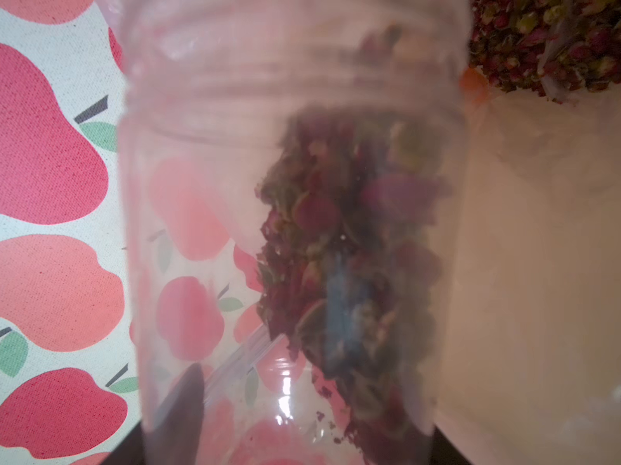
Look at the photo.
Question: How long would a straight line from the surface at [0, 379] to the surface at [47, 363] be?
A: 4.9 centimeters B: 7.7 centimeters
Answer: A: 4.9 centimeters

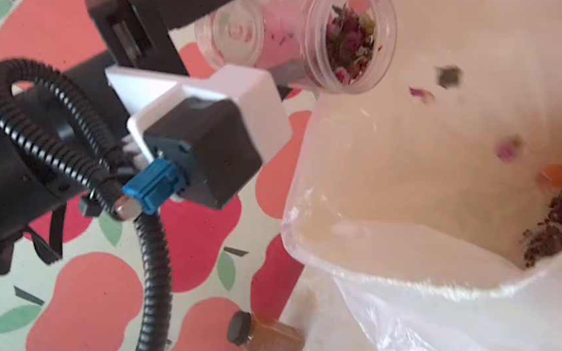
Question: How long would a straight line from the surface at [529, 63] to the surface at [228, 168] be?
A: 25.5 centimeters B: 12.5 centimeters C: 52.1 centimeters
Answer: A: 25.5 centimeters

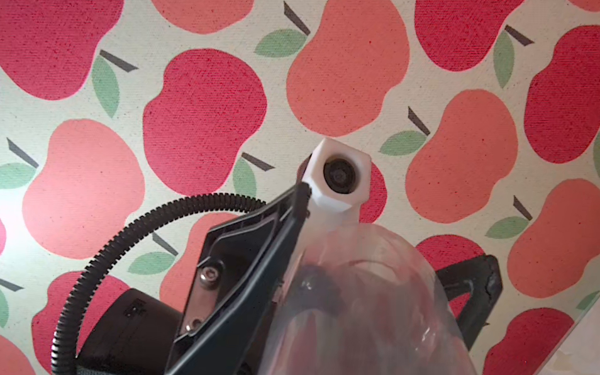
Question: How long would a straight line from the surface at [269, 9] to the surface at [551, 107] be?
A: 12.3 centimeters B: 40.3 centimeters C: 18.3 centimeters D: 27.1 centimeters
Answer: B: 40.3 centimeters

